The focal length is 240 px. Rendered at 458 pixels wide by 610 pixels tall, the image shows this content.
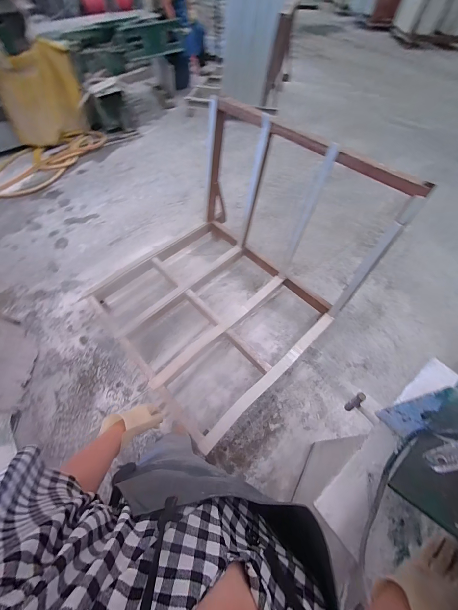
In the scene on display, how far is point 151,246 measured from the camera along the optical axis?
6.192 feet

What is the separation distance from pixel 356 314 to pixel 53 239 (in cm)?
235.4

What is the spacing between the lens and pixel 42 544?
172 millimetres

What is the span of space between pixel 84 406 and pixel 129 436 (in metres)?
0.99

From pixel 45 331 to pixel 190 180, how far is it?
5.738 ft

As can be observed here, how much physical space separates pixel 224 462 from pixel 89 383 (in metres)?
0.82

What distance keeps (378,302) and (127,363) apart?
1608 mm

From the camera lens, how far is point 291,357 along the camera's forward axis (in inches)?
47.29

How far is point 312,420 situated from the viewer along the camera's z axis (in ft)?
4.03

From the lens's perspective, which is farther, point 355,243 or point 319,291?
point 355,243

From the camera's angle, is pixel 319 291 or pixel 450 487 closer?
pixel 450 487

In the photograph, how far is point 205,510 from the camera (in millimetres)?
217

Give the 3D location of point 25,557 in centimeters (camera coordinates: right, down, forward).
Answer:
(-13.0, 16.2, 15.6)

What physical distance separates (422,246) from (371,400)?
1.35 m

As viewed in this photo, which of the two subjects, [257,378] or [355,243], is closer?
[257,378]

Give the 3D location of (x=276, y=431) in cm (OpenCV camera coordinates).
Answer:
(23.6, 62.6, 120.4)

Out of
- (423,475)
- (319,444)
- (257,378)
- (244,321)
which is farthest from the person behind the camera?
(244,321)

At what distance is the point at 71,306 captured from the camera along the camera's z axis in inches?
62.51

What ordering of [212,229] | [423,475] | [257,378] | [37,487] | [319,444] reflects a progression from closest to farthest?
[37,487]
[423,475]
[319,444]
[257,378]
[212,229]

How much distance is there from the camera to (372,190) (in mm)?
1982

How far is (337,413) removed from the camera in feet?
4.10

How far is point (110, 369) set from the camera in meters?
1.37

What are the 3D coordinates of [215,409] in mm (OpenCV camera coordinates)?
(-71, 545, 1261)
